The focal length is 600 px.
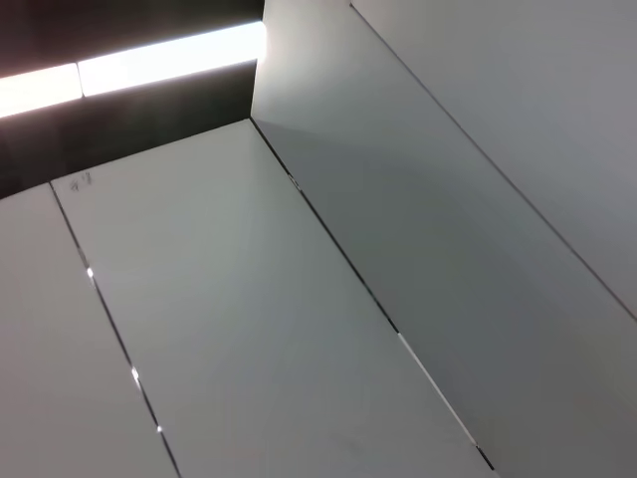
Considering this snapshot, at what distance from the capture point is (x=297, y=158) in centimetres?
112.8

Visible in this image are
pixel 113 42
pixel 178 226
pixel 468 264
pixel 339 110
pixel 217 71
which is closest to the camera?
pixel 468 264

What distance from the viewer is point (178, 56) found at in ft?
9.075

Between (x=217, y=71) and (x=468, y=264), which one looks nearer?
(x=468, y=264)

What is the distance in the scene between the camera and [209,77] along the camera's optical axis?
3086 mm

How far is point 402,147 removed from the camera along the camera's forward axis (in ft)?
2.810

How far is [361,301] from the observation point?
1.040m

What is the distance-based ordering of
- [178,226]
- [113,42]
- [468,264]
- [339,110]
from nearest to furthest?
1. [468,264]
2. [339,110]
3. [178,226]
4. [113,42]

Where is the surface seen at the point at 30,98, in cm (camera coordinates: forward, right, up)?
(249.9, -121.0, 58.5)

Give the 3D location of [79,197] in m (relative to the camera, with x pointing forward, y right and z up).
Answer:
(1.080, -0.438, 0.076)

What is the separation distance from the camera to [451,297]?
0.879 metres

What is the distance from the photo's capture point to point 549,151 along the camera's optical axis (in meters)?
0.647

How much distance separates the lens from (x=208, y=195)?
3.685 feet

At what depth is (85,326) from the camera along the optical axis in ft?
3.080

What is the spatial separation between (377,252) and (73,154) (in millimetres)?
2371

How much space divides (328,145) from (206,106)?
7.904ft

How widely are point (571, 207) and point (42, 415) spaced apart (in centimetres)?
75.1

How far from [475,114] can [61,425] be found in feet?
2.297

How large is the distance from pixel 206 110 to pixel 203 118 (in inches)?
2.34

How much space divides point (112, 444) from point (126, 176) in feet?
1.611

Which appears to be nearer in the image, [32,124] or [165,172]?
[165,172]

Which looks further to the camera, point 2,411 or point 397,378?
point 397,378

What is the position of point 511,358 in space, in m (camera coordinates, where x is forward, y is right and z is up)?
(0.817, 0.250, -0.160)
